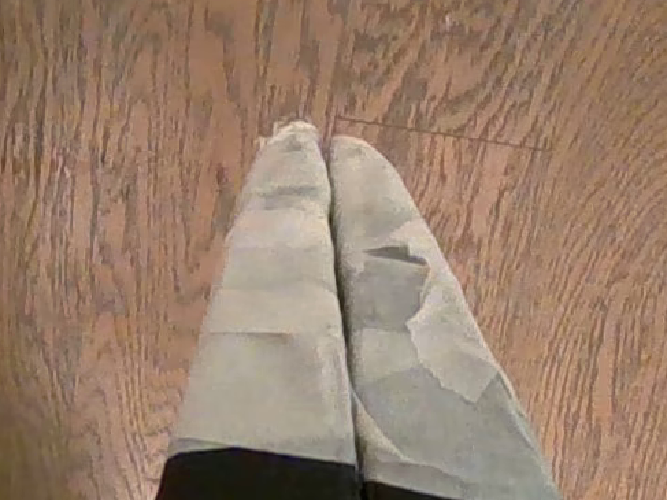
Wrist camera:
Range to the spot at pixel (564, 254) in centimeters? ~58.1 centimeters.
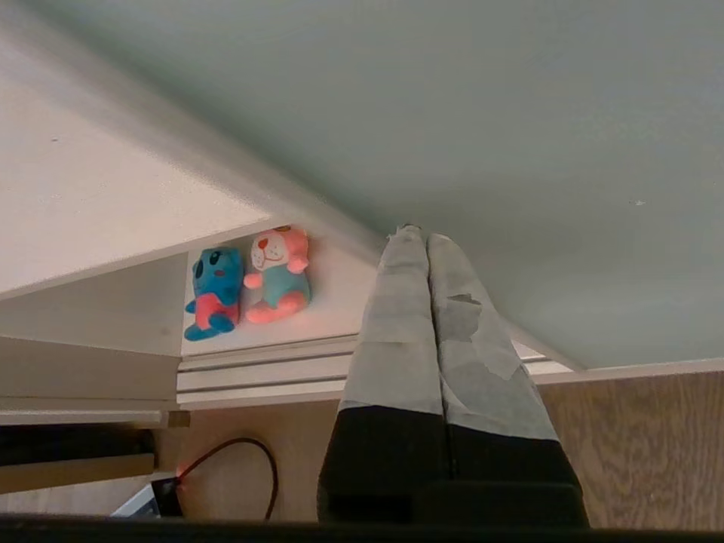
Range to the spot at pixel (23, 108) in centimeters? ~61.9 centimeters.
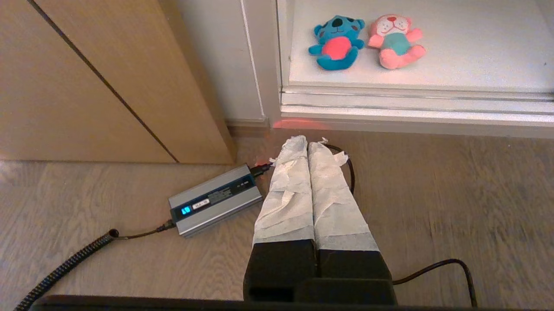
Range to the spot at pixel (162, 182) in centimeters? ~80.5 centimeters.
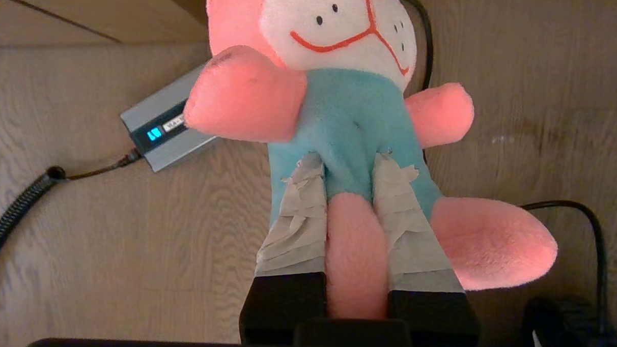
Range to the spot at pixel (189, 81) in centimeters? ~50.3 centimeters.
